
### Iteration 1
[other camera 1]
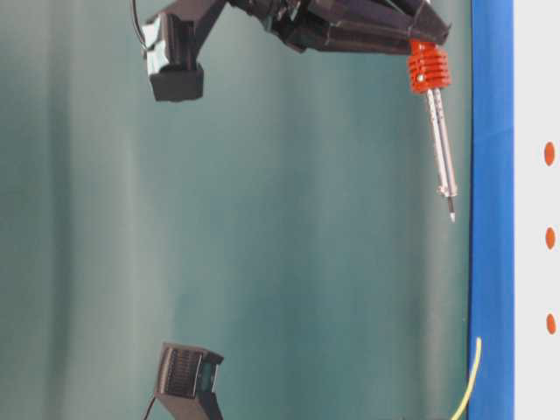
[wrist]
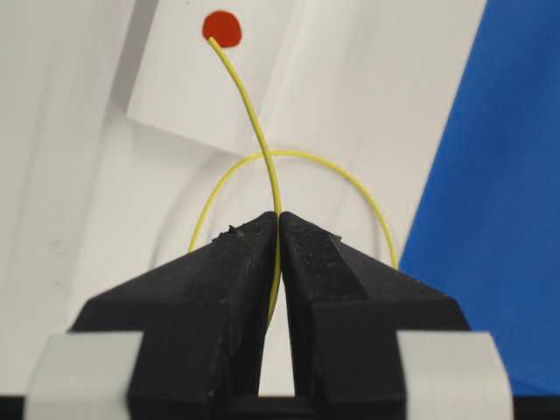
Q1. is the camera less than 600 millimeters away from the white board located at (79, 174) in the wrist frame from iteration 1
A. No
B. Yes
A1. B. Yes


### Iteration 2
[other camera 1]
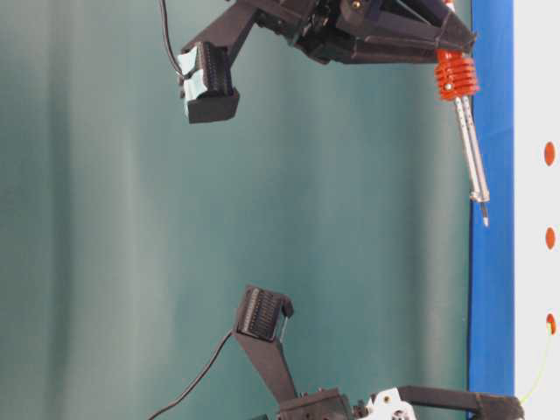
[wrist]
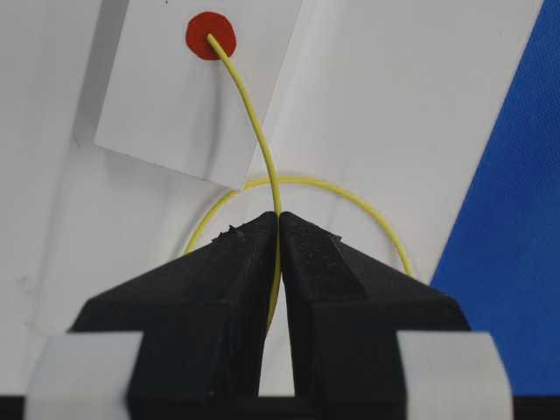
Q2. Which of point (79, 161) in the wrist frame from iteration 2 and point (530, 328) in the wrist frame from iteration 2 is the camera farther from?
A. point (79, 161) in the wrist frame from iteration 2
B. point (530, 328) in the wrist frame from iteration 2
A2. B. point (530, 328) in the wrist frame from iteration 2

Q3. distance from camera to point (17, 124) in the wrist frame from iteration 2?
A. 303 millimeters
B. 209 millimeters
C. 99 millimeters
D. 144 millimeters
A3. B. 209 millimeters

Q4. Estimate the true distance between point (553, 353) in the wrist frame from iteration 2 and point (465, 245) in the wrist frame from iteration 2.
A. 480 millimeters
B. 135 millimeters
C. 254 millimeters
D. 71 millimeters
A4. D. 71 millimeters

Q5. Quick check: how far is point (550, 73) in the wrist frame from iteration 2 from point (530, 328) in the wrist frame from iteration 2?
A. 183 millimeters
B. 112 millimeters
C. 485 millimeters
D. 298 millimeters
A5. B. 112 millimeters

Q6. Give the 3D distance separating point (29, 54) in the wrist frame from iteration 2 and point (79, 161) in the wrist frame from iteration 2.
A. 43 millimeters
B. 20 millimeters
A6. A. 43 millimeters

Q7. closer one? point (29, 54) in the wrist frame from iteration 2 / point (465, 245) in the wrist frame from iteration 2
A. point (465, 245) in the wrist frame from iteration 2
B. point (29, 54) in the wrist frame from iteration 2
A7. B. point (29, 54) in the wrist frame from iteration 2

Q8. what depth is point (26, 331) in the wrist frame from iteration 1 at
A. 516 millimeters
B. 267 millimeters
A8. B. 267 millimeters

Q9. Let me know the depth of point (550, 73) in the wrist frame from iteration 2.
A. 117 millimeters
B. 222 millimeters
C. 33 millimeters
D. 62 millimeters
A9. B. 222 millimeters

